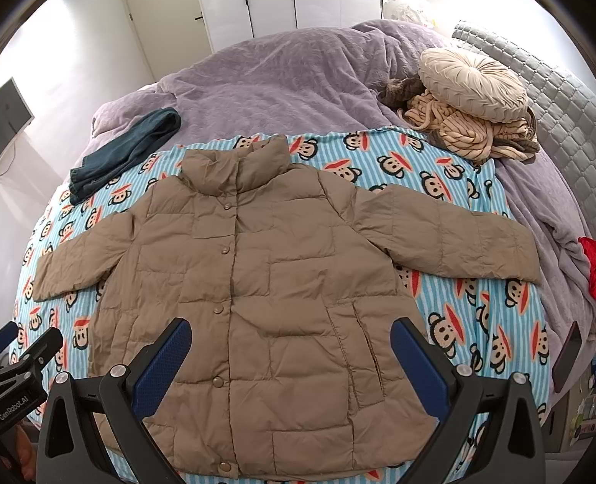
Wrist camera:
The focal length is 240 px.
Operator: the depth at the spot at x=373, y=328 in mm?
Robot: 285 millimetres
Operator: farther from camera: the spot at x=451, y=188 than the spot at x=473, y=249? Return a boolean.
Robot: true
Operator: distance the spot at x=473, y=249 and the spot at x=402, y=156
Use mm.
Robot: 264 millimetres
